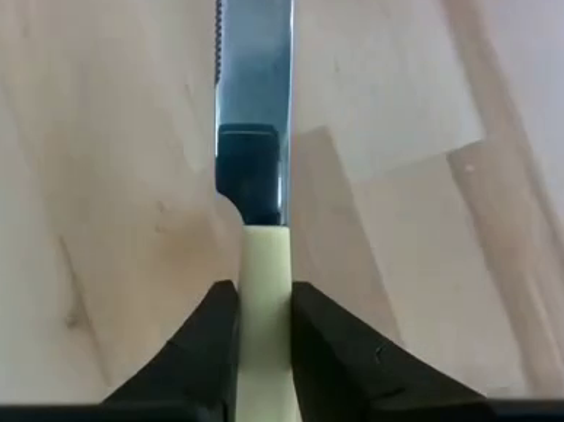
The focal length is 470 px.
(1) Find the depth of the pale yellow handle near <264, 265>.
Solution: It's 10.1 centimeters away.
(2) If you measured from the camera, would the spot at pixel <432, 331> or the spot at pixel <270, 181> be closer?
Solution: The spot at pixel <270, 181> is closer.
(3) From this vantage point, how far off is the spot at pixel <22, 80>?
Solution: Roughly 14.0 centimeters from the viewpoint.
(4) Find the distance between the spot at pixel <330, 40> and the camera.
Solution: Somewhere near 14.8 centimeters.
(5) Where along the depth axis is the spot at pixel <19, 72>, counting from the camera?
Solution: 14.0 centimeters or so.
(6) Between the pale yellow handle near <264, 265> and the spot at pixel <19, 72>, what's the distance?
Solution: roughly 10.3 centimeters
